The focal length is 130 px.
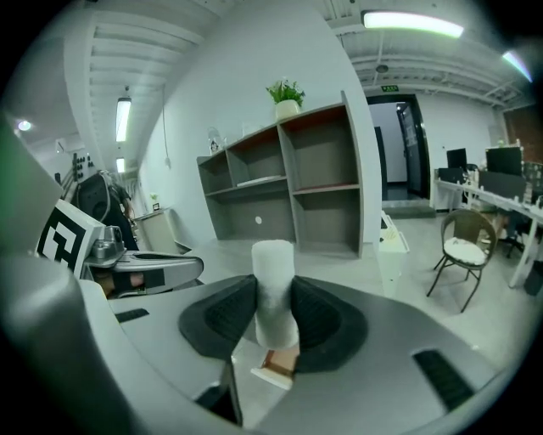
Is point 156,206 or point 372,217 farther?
point 156,206

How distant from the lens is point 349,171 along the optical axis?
17.80 inches

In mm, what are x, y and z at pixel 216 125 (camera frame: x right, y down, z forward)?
(-375, -609, 724)

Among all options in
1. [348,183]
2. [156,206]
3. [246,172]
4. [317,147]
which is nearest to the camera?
[348,183]

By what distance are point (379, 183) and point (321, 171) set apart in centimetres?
24.2

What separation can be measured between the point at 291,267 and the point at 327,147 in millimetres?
529

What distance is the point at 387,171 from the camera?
269.3 cm

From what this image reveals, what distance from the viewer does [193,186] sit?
3.568ft

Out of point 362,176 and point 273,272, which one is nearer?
point 273,272

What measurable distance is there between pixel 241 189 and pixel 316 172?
45.8 centimetres

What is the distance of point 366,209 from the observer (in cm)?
46.6

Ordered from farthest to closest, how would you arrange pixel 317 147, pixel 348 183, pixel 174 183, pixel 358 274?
pixel 174 183 > pixel 317 147 > pixel 348 183 > pixel 358 274

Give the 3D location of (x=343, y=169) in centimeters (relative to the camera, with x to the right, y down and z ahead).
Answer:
(28.8, -18.5, 46.5)

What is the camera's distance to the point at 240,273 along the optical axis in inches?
18.79

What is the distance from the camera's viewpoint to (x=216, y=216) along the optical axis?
859 millimetres

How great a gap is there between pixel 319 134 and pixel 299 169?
0.17m

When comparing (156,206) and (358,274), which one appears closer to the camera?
(358,274)

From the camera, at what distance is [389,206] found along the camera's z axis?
2.27 metres

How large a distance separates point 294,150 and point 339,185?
25.6 cm

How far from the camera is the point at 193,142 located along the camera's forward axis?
0.90 metres

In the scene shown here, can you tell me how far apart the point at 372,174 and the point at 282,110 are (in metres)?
0.42

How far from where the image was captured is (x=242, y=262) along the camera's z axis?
0.55 m

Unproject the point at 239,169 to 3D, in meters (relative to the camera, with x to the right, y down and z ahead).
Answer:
(-0.175, -0.246, 0.657)
